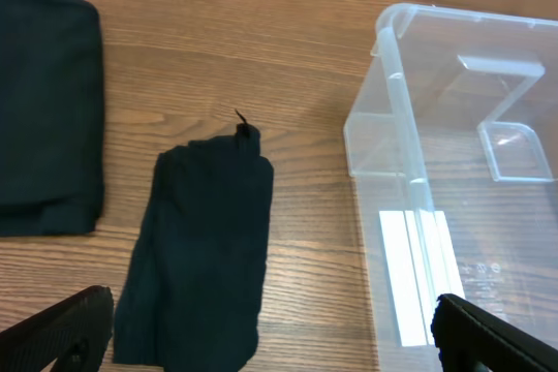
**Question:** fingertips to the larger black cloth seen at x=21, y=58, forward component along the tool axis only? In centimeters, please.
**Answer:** 24.2 centimeters more.

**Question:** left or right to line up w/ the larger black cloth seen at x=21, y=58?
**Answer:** The answer is left.

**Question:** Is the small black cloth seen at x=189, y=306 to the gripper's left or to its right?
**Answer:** Should be left.

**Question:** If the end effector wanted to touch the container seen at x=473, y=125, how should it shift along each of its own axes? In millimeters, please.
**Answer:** In the end effector's own frame, reaching the container seen at x=473, y=125 takes a move of 232 millimeters right, 33 millimeters down and 306 millimeters forward.

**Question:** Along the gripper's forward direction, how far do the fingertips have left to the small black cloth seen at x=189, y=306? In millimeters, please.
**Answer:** The small black cloth seen at x=189, y=306 is 111 millimeters ahead.

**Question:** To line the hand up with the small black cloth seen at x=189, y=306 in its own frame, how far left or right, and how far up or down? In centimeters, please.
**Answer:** The in-plane displacement from the gripper axis to the small black cloth seen at x=189, y=306 amounts to 6.0 centimeters left and 11.5 centimeters down.

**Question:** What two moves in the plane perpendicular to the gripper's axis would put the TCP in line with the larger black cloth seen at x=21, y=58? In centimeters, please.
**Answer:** The in-plane displacement from the gripper axis to the larger black cloth seen at x=21, y=58 amounts to 22.2 centimeters left and 4.5 centimeters up.

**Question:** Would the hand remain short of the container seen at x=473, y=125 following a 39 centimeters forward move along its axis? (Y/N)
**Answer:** N

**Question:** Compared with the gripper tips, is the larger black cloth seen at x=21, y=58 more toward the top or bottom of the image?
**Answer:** The larger black cloth seen at x=21, y=58 is closer to the top edge than the gripper tips.

